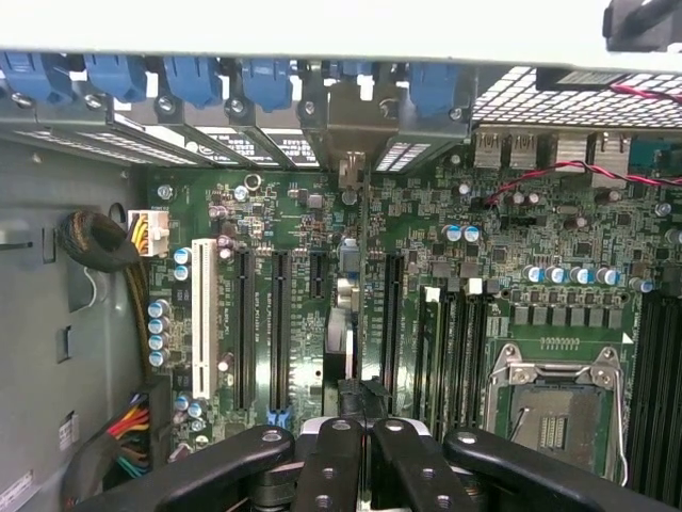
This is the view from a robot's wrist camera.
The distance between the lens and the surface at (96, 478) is 180 mm.
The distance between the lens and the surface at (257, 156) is 190 mm.
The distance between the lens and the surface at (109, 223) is 190 mm.
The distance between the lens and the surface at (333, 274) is 230 mm.
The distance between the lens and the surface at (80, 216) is 172 mm.
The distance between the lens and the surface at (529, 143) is 207 mm.
